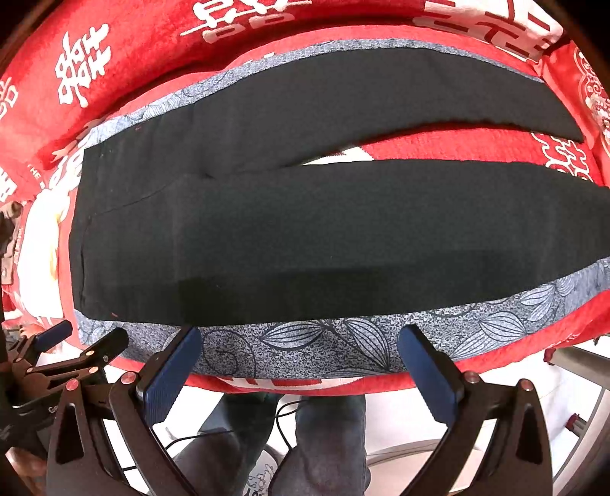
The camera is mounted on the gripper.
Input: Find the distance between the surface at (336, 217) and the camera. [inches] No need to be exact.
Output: The camera is 7 in from the surface at (336, 217).
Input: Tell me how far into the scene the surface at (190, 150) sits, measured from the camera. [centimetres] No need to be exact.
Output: Close to 21 cm.
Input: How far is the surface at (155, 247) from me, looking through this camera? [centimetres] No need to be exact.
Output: Somewhere near 20 cm.
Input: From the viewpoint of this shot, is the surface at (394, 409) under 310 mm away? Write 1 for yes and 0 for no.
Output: 0
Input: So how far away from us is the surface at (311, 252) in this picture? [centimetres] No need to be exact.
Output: 17 cm from the camera.
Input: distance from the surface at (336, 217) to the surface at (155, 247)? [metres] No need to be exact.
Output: The distance is about 0.18 m.
